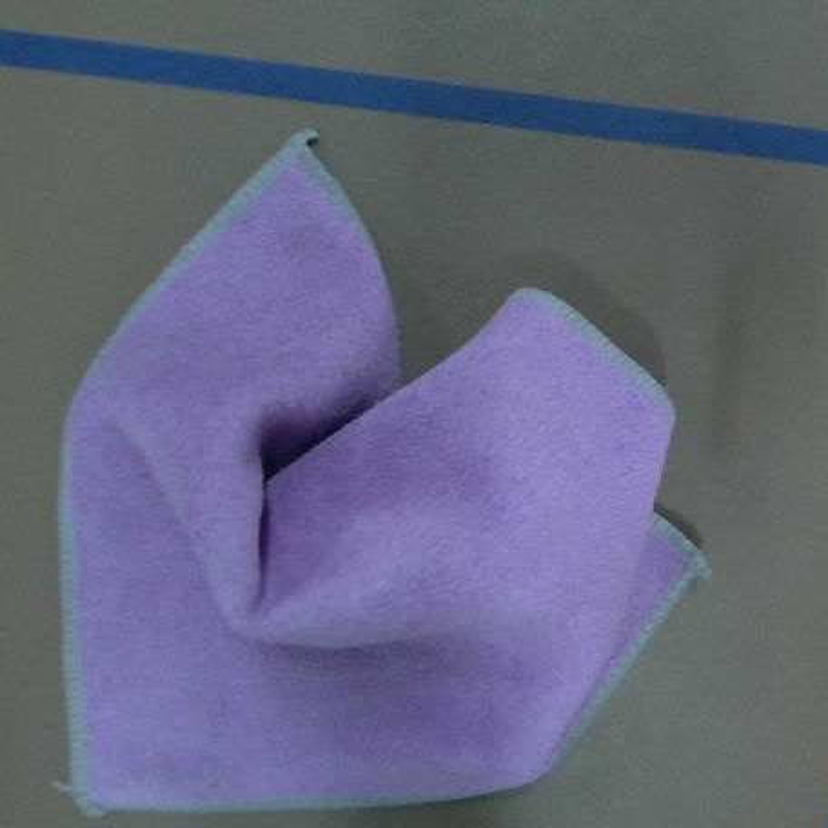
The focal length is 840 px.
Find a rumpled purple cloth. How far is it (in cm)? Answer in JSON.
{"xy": [358, 563], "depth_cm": 20.3}
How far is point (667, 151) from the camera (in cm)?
25.0
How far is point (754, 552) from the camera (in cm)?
26.6
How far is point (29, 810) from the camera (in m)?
0.275
